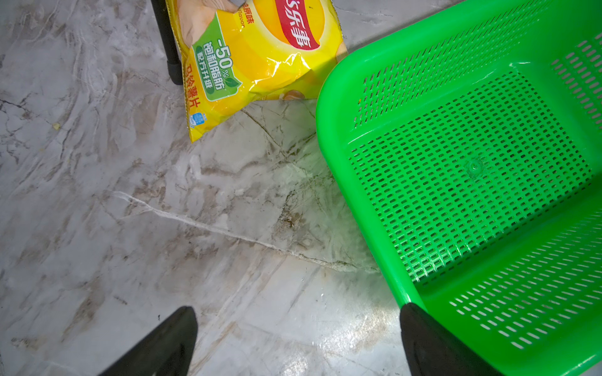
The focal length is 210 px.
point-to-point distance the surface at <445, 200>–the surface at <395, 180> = 0.064 m
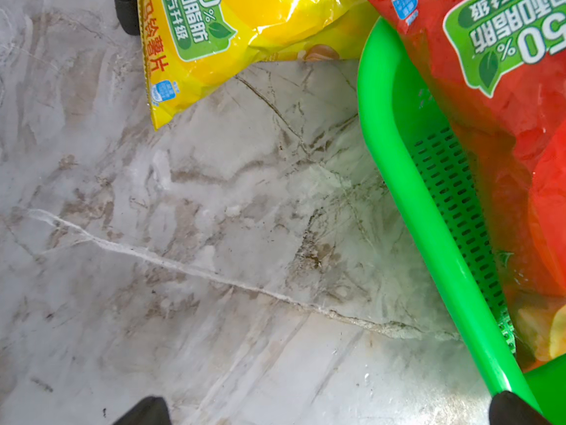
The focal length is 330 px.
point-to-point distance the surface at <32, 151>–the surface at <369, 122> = 0.254 m
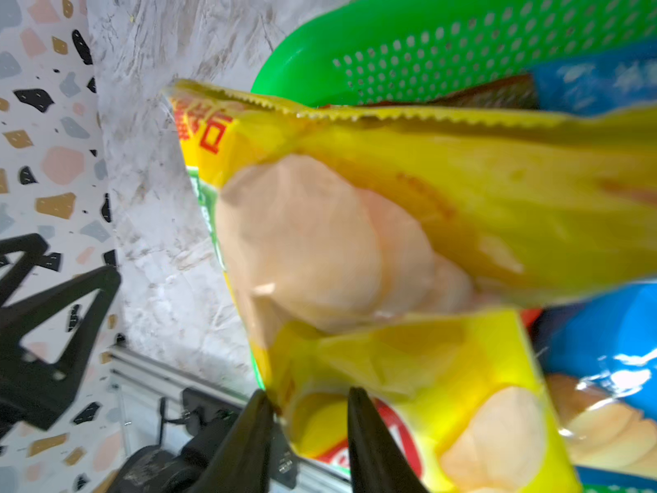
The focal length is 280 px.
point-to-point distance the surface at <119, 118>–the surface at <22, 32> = 0.179 m
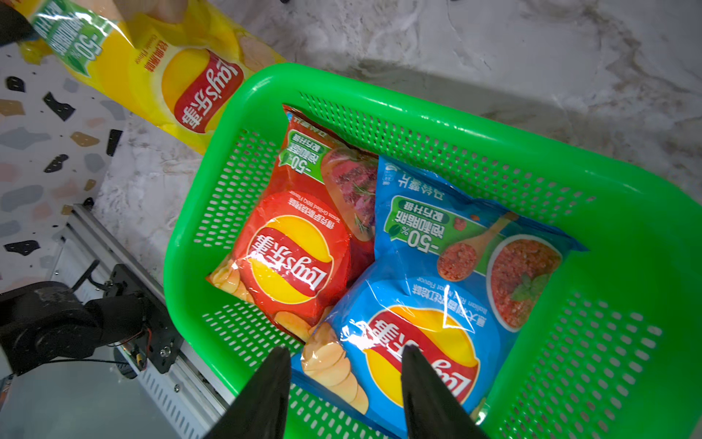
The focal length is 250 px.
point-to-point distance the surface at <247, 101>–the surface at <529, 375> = 0.346 m
